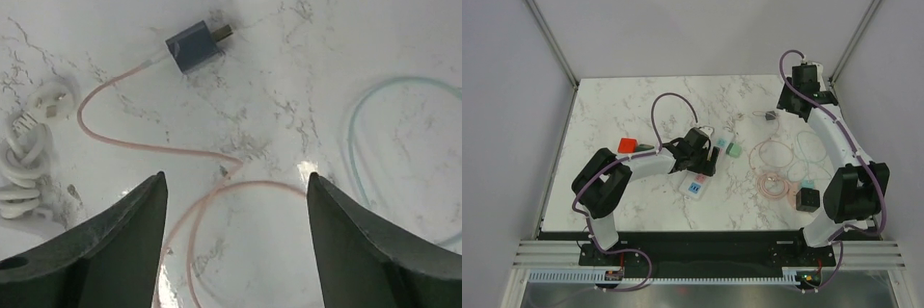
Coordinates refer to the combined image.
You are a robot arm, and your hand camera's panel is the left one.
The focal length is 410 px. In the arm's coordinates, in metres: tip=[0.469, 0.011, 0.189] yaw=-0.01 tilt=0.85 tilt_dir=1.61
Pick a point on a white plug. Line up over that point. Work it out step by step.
White plug: pixel (30, 152)
Spot straight below the gripper: (251, 149)
Offset right in the image ≈ -0.185 m
Offset up in the image ≈ -0.002 m
Image right, in the arm's axes = (cos(yaw), sin(yaw)) = (cos(-0.01), sin(-0.01)) = (1.000, -0.010)
Image up, in the arm's axes = (-sin(yaw), cos(yaw)) = (0.010, 1.000)
Move = offset right × image right + offset up × image up = -0.185 × (1.000, -0.010) + (-0.002) × (0.010, 1.000) = (-0.185, 0.000) m
New position = tip + move = (0.469, 0.011) + (-0.185, 0.000) = (0.284, 0.011) m
Distance to move = √((-0.185)² + 0.000²) = 0.185 m
Lined up already (within 0.02 m)? 0.185 ≥ 0.02, so no
